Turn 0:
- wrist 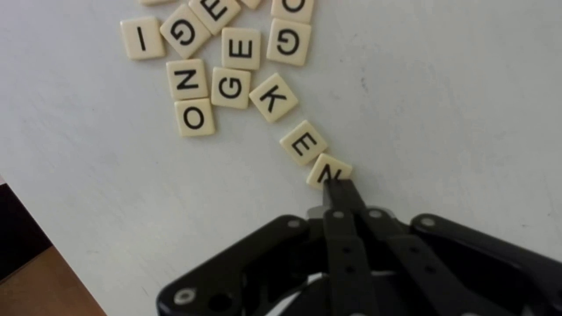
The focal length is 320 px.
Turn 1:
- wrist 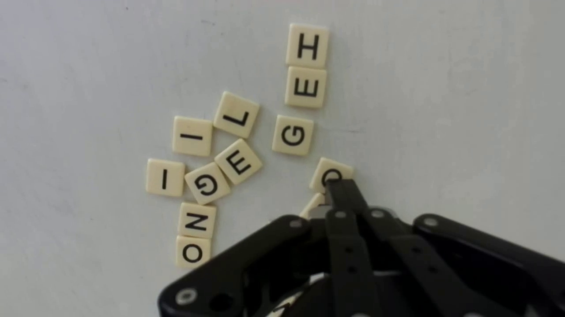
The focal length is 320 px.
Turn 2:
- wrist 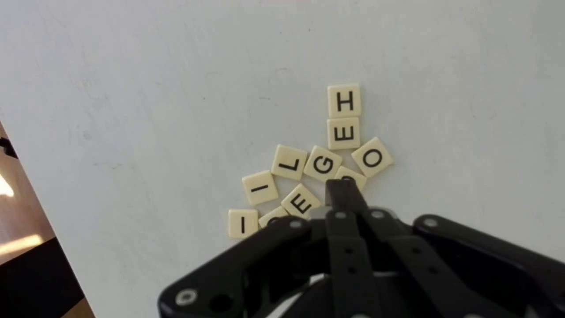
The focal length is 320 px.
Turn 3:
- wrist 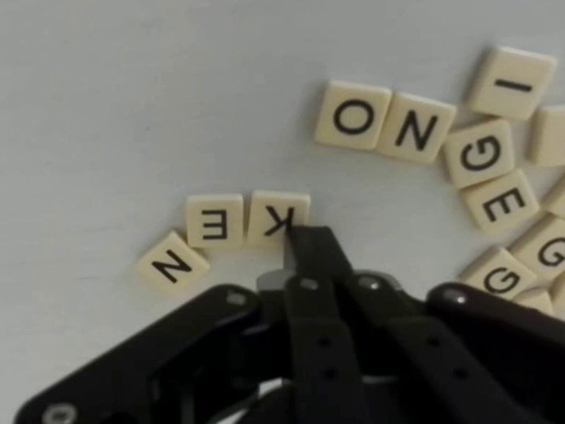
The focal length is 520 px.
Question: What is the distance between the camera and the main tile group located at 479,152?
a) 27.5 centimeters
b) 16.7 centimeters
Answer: b)

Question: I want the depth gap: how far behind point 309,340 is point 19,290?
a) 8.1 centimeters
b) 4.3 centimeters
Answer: a)

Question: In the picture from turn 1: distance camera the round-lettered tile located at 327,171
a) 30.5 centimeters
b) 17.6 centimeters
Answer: b)

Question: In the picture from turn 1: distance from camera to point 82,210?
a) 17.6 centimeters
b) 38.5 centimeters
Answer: a)

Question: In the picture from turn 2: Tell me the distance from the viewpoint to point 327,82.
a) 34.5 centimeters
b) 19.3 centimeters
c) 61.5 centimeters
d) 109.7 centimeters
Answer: b)

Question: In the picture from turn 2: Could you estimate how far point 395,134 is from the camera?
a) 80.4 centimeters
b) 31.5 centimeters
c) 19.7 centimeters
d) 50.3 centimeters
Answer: c)

